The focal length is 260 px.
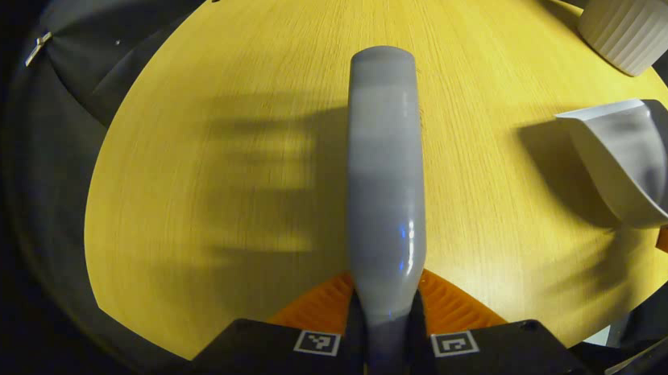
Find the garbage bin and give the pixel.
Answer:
[635,14]

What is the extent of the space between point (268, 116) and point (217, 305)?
18.9 centimetres

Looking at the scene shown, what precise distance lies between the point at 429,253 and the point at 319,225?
80 mm

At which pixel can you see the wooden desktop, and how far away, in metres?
(236,179), 0.204 metres

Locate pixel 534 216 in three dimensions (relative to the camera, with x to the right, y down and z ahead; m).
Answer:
(0.156, 0.034, 0.159)

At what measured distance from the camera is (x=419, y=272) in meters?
0.103

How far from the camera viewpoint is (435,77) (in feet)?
0.705

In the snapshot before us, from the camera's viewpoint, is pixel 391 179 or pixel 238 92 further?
pixel 238 92

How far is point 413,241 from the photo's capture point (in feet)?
0.332

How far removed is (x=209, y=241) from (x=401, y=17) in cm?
35.4

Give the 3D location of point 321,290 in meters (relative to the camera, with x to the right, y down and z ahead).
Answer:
(-0.008, 0.058, 0.119)

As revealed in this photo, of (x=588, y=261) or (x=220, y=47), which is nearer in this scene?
(x=588, y=261)

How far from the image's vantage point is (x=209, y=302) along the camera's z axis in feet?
0.566

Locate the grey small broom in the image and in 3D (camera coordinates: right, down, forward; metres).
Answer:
(383, 164), at (0.021, -0.011, 0.107)

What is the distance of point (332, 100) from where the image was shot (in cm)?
21.8

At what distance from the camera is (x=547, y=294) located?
0.137 m

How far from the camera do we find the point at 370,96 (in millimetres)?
114

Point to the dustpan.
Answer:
[635, 159]

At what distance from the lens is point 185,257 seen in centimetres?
18.7

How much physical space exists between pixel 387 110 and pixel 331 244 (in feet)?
0.366

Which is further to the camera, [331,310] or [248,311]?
[248,311]
